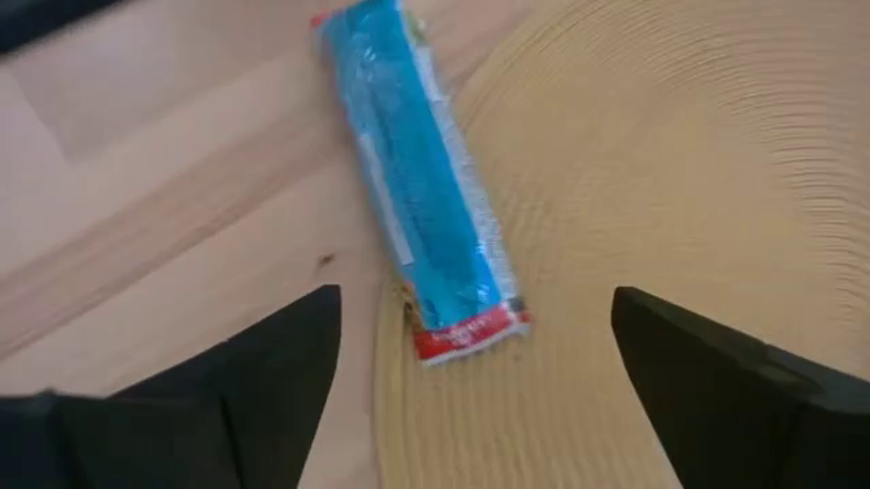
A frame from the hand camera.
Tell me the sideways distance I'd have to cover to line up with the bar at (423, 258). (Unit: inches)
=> Left: 0.6 in.
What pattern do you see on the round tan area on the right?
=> It has fine, curved ridges that follow its round shape.
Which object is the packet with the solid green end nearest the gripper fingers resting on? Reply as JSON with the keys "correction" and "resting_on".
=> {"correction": "The end of the packet nearest the gripper fingers is red, not green.", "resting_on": "a tan, round ridged mat-like surface and the light wood beside it"}
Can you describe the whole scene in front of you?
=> A shiny wrapped packet lies at an angle on a light wooden surface, partly over a round, tan woven-looking area. Dark gripper fingers reach in from the lower left and lower right, and another dark shape shows in the top left corner.
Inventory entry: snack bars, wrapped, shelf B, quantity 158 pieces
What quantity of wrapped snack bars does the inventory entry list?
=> 158 pieces
